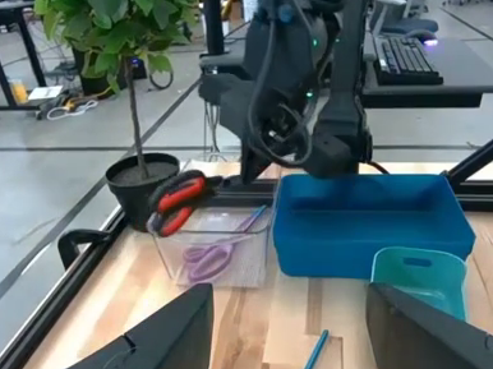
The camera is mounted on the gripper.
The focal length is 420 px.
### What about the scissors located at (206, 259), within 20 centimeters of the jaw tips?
no

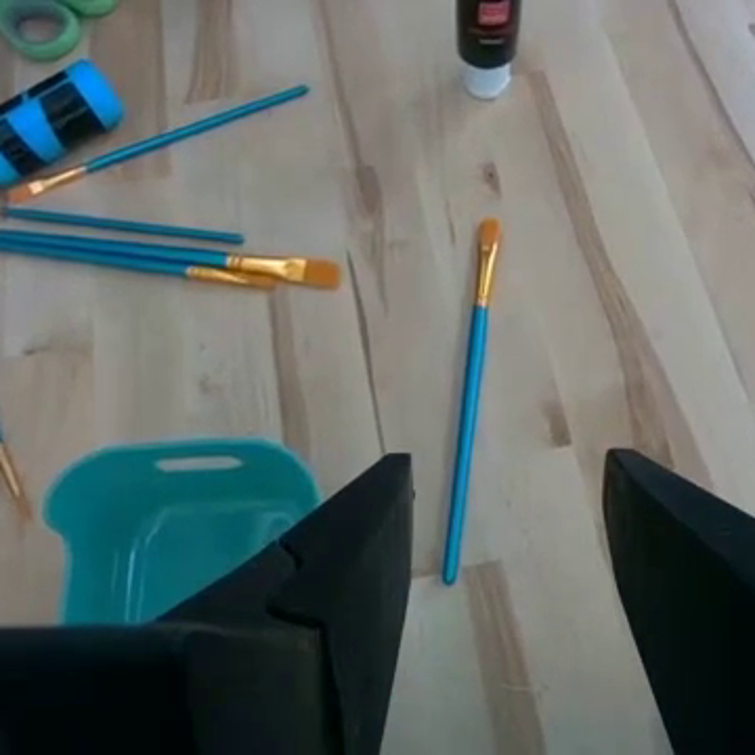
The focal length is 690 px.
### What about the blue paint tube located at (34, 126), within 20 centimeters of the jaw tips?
no

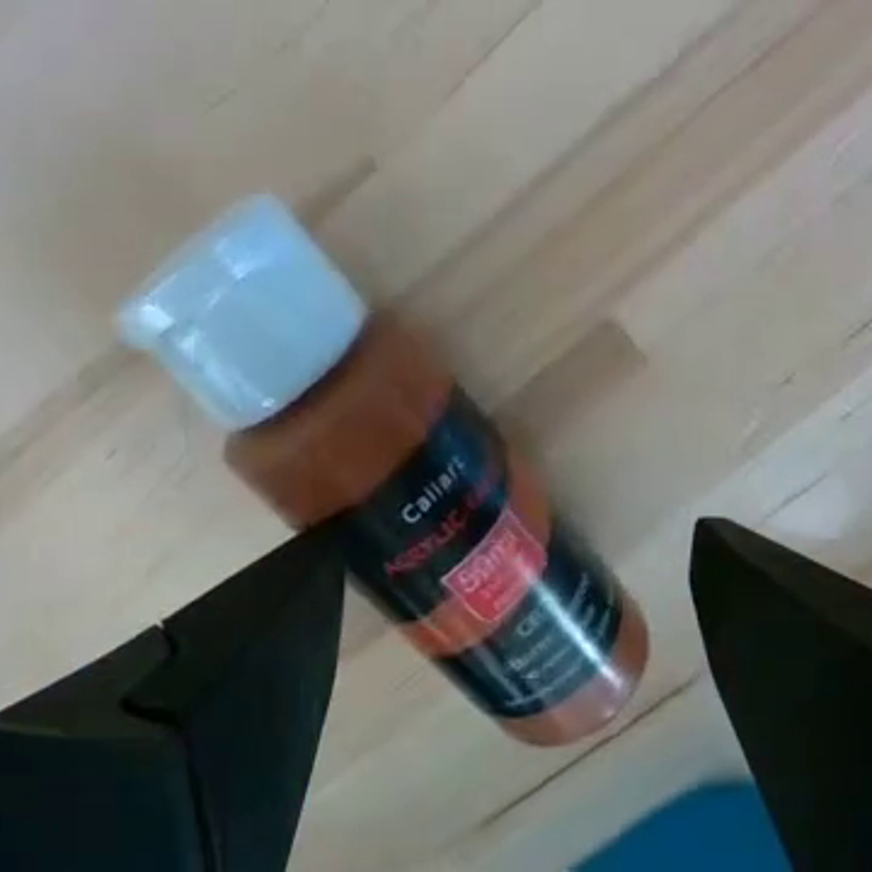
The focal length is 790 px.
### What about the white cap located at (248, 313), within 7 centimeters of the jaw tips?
yes

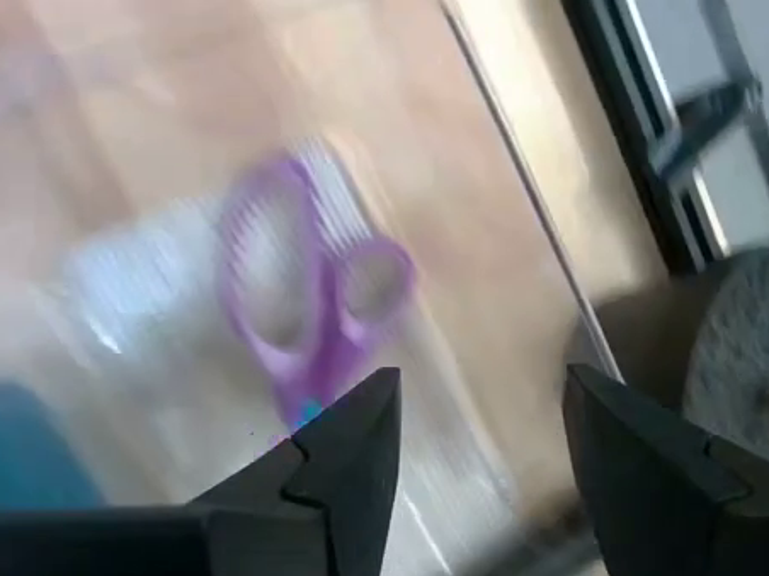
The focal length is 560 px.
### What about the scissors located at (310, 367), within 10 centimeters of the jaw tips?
no

